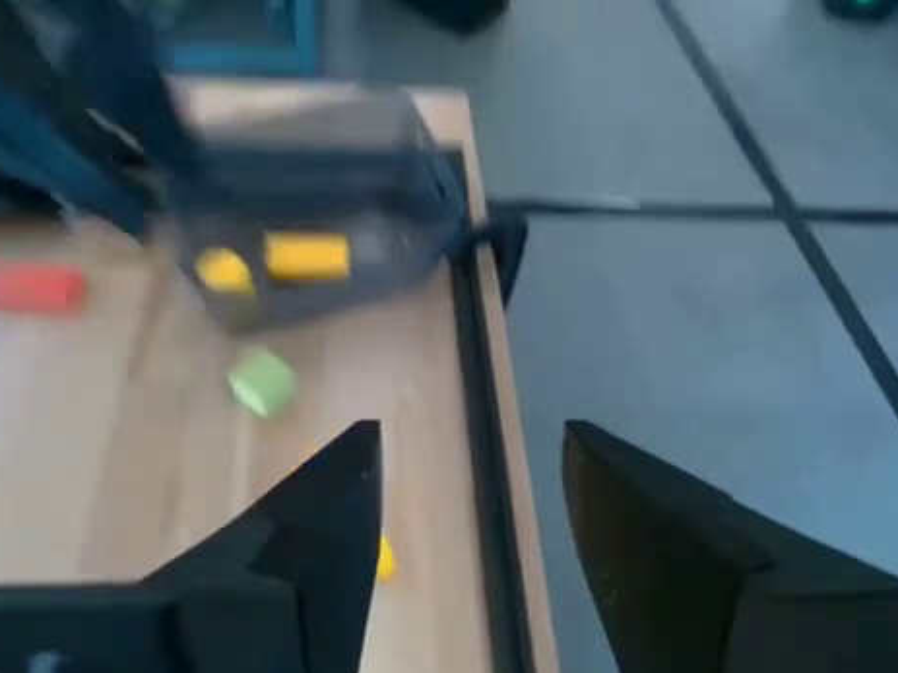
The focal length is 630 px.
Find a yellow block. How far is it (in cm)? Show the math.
Position in the image: (303, 255)
Edge pixels: (266, 256), (350, 256)
Size in the image = 350 - 266 = 84 px
True size ≈ 6.4 cm
Distance from the camera = focal length · true size / size in the image = 630 · 6.4 / 84 = 48.0 cm
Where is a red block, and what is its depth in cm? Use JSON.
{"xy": [28, 288], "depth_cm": 47.1}
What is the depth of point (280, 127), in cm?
51.3
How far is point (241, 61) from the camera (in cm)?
177.5
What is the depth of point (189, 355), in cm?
46.0
